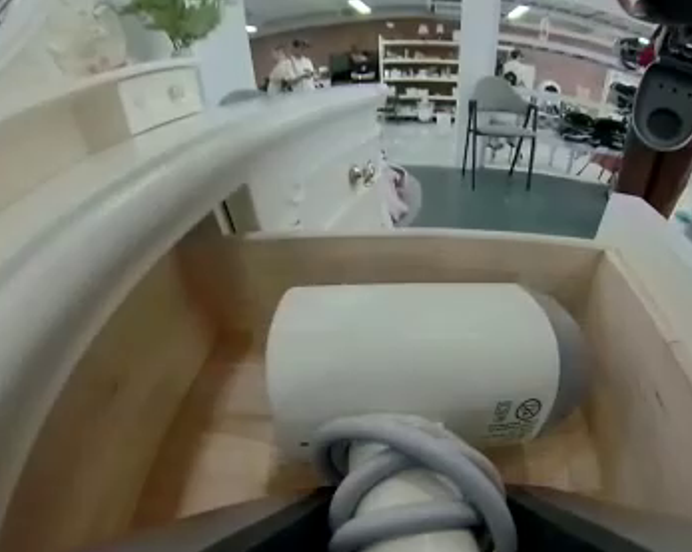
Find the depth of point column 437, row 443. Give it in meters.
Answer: I'd say 0.066 m.
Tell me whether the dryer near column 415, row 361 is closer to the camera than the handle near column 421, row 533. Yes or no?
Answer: No.
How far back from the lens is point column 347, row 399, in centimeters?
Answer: Its depth is about 8.7 cm.
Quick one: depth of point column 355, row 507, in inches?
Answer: 2.7 in, roughly.
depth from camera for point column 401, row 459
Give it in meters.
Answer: That's 0.069 m.
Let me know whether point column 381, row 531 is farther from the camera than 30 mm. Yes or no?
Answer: Yes.
